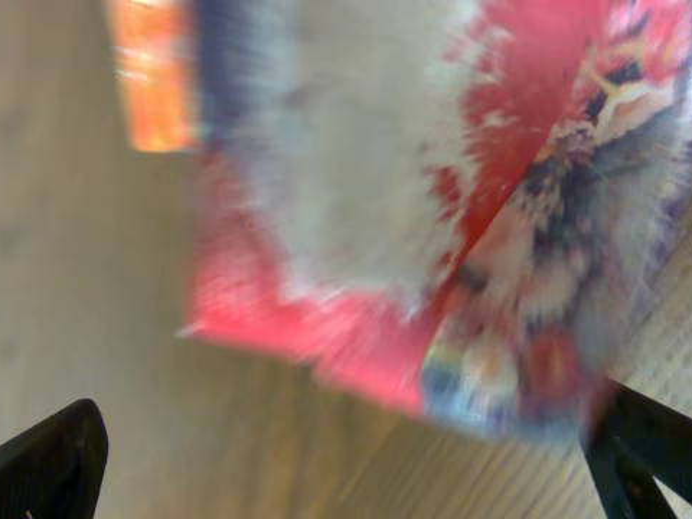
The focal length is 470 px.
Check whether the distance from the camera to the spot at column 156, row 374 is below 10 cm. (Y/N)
N
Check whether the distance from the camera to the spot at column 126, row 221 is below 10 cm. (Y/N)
N
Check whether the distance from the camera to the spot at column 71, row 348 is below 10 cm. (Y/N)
N
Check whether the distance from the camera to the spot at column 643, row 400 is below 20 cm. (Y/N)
Y
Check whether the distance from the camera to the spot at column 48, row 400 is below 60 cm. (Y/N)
Y
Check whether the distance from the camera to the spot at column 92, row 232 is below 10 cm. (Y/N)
N
